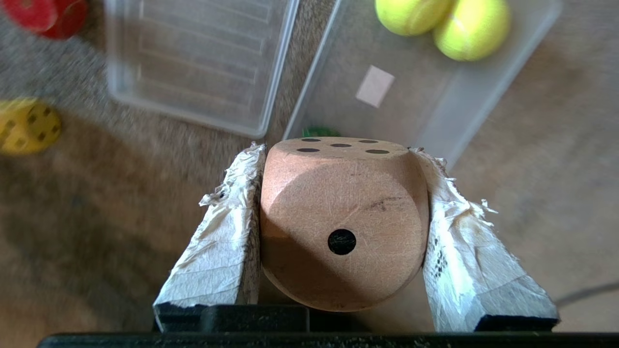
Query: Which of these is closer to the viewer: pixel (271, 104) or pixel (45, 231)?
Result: Closer: pixel (271, 104)
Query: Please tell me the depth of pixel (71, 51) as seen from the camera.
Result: 36.4 cm.
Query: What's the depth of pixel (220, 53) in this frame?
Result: Roughly 36.3 cm from the viewpoint.
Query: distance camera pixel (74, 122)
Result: 40.4 cm or so.
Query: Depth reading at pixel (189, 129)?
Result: Its depth is about 40.9 cm.
